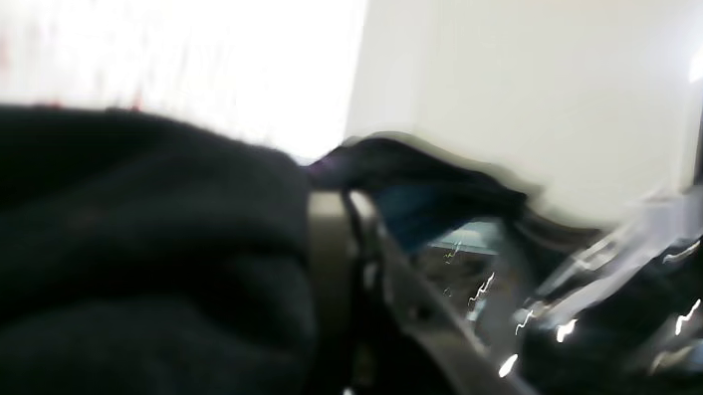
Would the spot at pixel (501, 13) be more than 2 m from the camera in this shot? no
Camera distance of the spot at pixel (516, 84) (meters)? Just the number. 0.939
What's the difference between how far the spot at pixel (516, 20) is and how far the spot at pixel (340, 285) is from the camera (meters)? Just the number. 0.839
